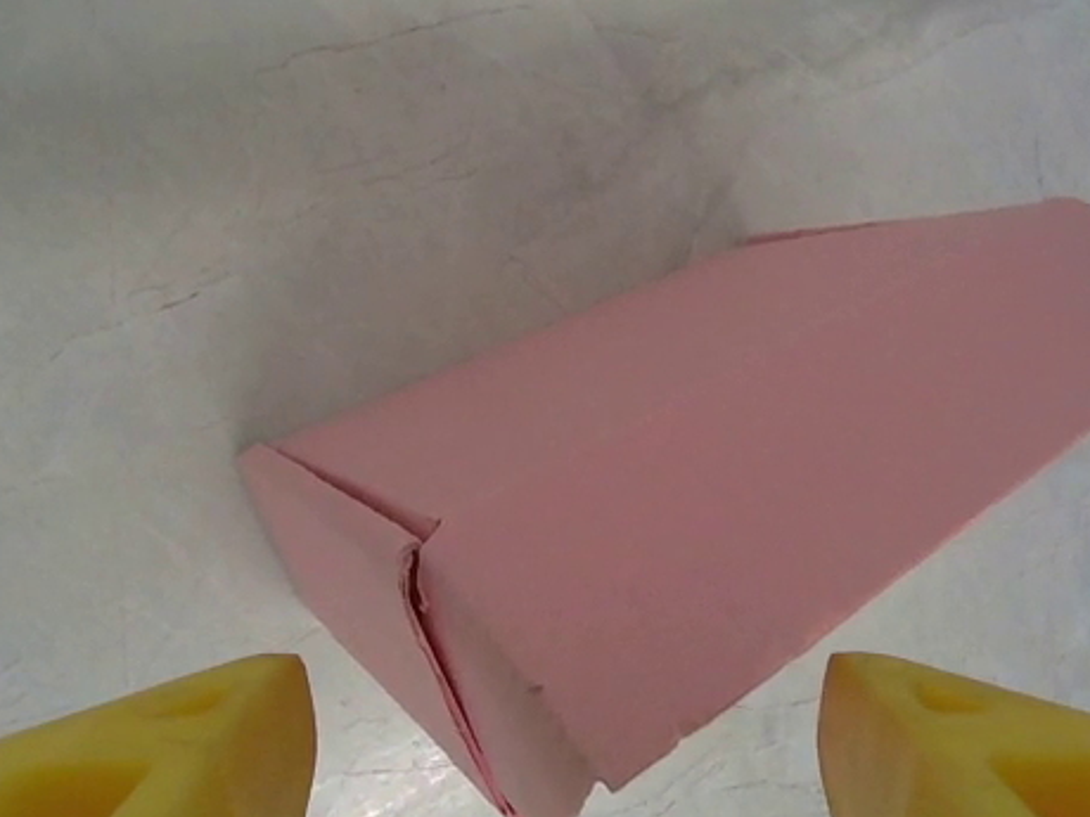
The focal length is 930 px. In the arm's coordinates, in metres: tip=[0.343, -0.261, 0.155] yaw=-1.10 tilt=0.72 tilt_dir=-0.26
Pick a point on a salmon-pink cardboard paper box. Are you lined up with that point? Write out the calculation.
Salmon-pink cardboard paper box: pixel (579, 538)
Where the gripper would land if lowered vertically: (497, 668)
Gap right in the picture ≈ 0.014 m
Gap up in the picture ≈ 0.013 m
Picture right, in the arm's axes = (cos(yaw), sin(yaw)) = (cos(-1.10), sin(-1.10)) = (0.454, -0.891)
Picture up, in the arm's axes = (-sin(yaw), cos(yaw)) = (0.891, 0.454)
Move = gap right × picture right + gap up × picture up = 0.014 × (0.454, -0.891) + 0.013 × (0.891, 0.454) = (0.018, -0.007) m
Goal = tip + move = (0.343, -0.261) + (0.018, -0.007) = (0.361, -0.268) m
Distance to move = √(0.018² + (-0.007)²) = 0.019 m
Lined up (within 0.02 m)? 0.019 < 0.02, so yes
